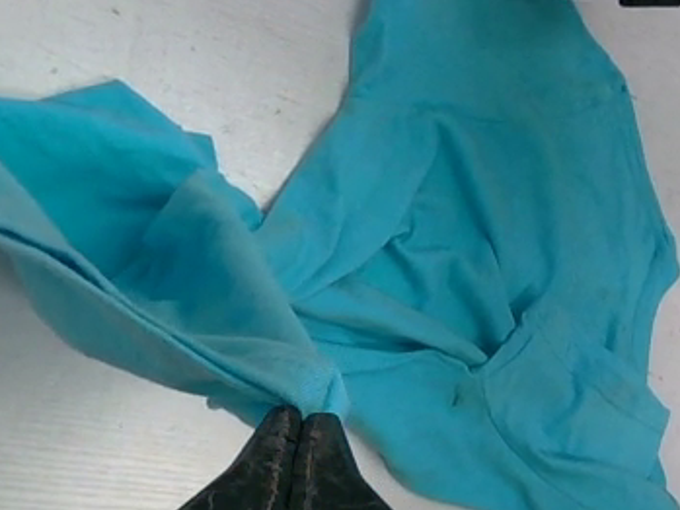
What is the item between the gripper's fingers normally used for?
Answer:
Wearing as clothing
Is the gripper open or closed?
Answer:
Closed, pinching fabric
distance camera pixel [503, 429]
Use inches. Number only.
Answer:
18.7
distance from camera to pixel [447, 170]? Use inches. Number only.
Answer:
18.5
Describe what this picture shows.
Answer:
A dark gripper is pinching part of a crumpled turquoise garment that lies on a whitish surface.
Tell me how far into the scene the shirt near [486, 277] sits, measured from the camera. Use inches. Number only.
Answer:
18.4
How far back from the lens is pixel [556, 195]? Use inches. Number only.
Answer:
19.9
